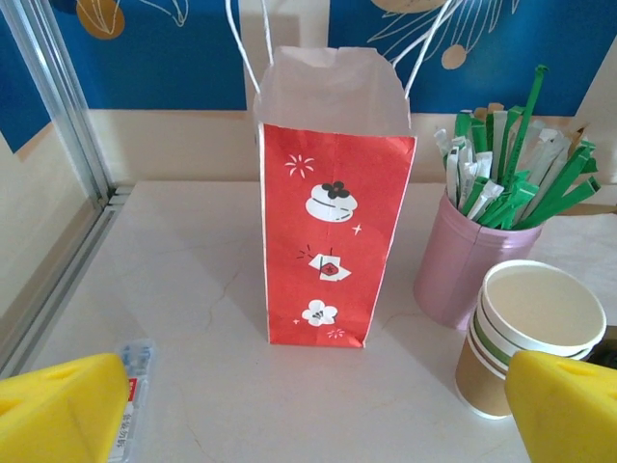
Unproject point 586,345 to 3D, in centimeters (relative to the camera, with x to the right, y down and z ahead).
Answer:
(19.8, 8.2, 26.7)

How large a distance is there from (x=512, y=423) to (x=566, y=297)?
0.503 ft

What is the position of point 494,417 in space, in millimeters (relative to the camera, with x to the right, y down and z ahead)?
(182, 183, 370)

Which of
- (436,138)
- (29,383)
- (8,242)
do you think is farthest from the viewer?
(8,242)

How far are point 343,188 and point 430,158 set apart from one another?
43.2cm

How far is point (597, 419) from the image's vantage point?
0.065 metres

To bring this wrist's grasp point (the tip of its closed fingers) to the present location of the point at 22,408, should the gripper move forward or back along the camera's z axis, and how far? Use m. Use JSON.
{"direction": "back", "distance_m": 0.027}

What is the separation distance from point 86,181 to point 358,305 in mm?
526

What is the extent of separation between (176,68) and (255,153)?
179mm

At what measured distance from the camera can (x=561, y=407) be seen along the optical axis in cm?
7.4

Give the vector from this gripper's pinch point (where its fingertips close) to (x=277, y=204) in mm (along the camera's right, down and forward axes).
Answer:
(-27, -57, 212)

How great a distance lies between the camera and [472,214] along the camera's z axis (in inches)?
13.99

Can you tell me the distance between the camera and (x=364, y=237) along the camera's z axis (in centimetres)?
32.4

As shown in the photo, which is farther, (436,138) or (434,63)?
(434,63)

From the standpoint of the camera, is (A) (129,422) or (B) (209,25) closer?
(A) (129,422)

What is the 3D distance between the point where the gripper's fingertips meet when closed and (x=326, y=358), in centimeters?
34.4

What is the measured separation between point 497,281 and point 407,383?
0.152 meters

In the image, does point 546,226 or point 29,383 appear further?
point 546,226

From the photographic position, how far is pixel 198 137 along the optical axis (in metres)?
0.632

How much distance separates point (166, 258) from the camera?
0.528m

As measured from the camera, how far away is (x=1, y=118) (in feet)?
1.518

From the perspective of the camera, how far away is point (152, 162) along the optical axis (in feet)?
2.169

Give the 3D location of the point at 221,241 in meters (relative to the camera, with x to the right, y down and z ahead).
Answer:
(-0.129, 0.016, 0.558)

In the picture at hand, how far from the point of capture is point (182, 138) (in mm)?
632

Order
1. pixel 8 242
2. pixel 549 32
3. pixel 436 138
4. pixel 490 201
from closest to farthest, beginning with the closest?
pixel 490 201, pixel 436 138, pixel 8 242, pixel 549 32

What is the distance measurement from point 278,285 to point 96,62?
1.470 ft

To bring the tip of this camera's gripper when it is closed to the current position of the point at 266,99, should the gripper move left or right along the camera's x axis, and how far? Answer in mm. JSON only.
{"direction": "left", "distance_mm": 37}
